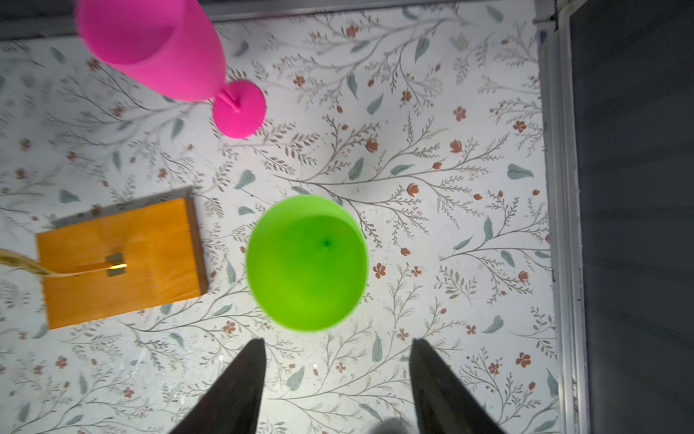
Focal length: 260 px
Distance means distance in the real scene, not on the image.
Operator: Based on this photo, what's the distance between point column 518, row 372 and point column 129, row 139?
Robot: About 58.2 centimetres
Operator: Camera-to-point column 595, row 29 range?
Robot: About 32.7 centimetres
Operator: From this vantage point, how far off is point column 518, row 372?
Robot: About 32.0 centimetres
Operator: Determine the distance from point column 248, row 74 to point column 458, row 198.
Robot: About 31.7 centimetres
Operator: Camera distance of point column 129, row 139?
Robot: About 34.4 centimetres
Operator: What's the z-distance of point column 458, row 198 from the camera?
Robot: About 32.5 centimetres
Operator: What is the distance between the camera and point column 248, row 74?
Robot: About 33.7 centimetres
Operator: How far apart are point column 414, row 230 and point column 595, row 29 in real space, point to point?
Robot: About 33.2 centimetres
